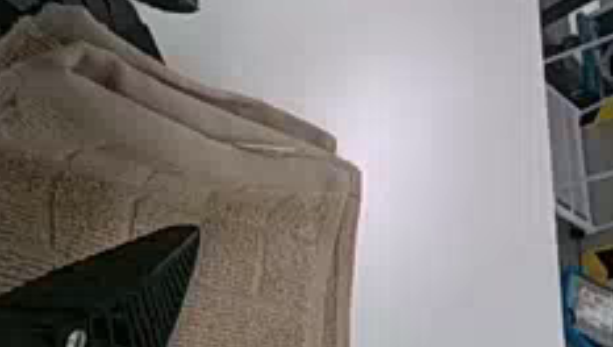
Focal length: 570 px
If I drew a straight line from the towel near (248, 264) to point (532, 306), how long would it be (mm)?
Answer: ~248 millimetres
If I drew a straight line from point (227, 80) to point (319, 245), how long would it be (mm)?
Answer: ~101 millimetres
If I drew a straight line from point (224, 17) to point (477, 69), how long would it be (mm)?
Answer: ~236 millimetres
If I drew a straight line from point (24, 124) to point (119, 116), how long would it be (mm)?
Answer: ~31 millimetres
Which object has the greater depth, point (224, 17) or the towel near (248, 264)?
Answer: point (224, 17)
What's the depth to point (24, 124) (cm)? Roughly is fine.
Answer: ~22 centimetres
